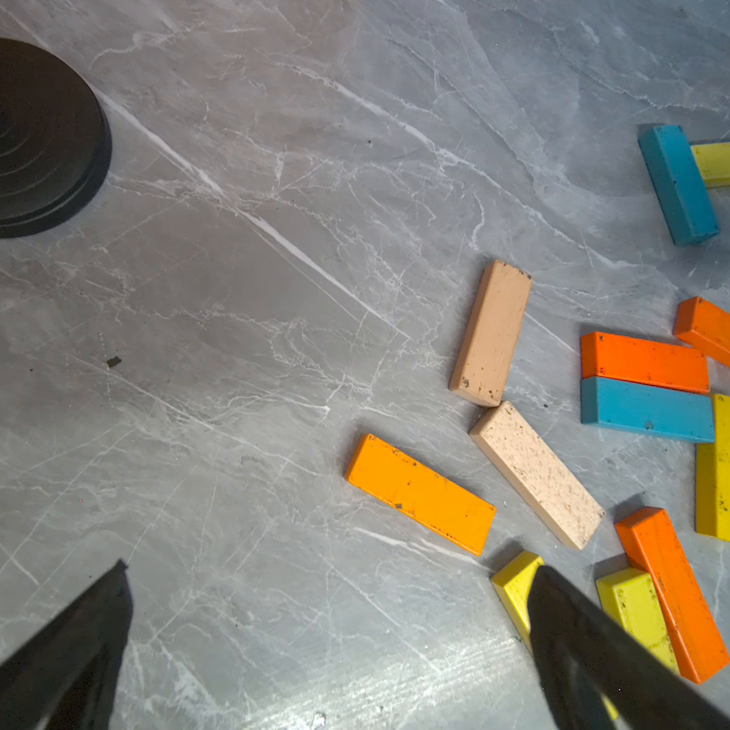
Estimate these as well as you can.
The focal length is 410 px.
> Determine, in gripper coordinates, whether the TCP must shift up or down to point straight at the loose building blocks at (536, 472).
Down.
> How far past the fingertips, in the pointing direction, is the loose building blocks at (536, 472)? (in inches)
5.0 inches.
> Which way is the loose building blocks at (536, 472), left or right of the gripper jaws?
Right.
